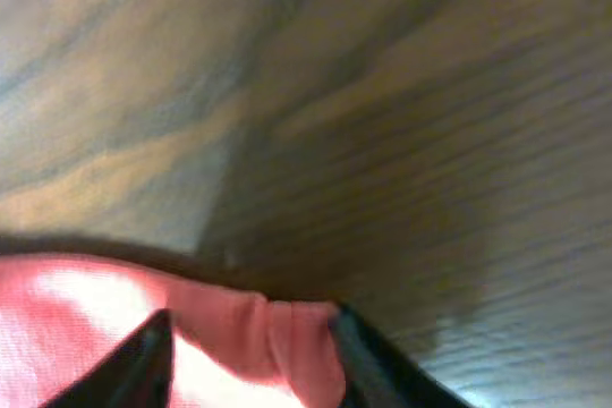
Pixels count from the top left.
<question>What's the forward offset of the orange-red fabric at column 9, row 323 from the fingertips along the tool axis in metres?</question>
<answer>0.021 meters.</answer>
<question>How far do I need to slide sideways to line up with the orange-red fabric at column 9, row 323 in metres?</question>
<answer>Left by 0.081 meters.</answer>
